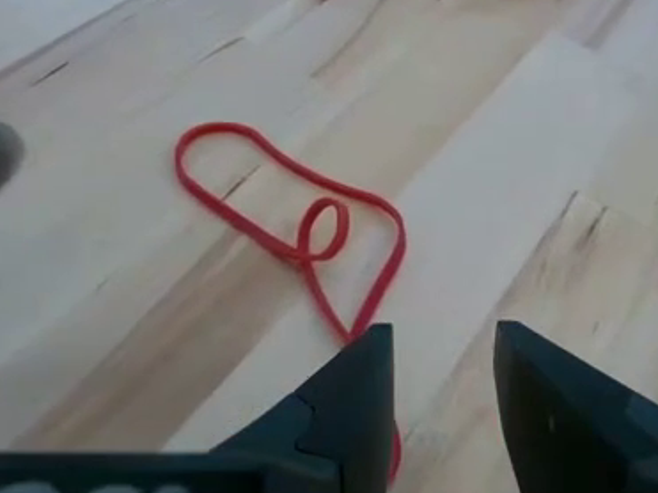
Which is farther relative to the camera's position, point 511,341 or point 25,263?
point 25,263

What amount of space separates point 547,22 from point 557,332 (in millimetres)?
139

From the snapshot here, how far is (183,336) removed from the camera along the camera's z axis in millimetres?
150

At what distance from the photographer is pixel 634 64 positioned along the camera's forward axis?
0.696ft

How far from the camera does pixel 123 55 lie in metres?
0.206

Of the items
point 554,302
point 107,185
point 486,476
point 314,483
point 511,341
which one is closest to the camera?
point 314,483

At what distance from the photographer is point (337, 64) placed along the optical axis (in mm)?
207

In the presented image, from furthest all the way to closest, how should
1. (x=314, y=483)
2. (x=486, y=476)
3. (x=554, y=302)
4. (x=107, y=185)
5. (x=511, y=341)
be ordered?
(x=107, y=185) → (x=554, y=302) → (x=486, y=476) → (x=511, y=341) → (x=314, y=483)

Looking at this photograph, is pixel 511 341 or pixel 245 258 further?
pixel 245 258

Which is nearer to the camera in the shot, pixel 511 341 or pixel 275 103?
pixel 511 341

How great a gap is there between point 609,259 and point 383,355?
0.347 feet

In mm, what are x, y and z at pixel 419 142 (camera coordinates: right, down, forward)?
(30, -34, 187)

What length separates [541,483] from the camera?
7.9cm

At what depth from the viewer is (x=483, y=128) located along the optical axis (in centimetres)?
19.1

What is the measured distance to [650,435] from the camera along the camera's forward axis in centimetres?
6.0

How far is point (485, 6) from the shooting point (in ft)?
0.751

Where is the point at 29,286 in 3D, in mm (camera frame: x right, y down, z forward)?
(-76, 10, 157)

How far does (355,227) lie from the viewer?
0.169 metres

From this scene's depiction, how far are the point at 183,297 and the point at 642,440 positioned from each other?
12.1 cm

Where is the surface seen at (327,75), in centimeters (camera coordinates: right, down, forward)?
(0.0, -6.0, 20.4)

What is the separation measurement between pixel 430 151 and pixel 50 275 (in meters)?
0.115

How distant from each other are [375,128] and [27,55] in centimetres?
11.9
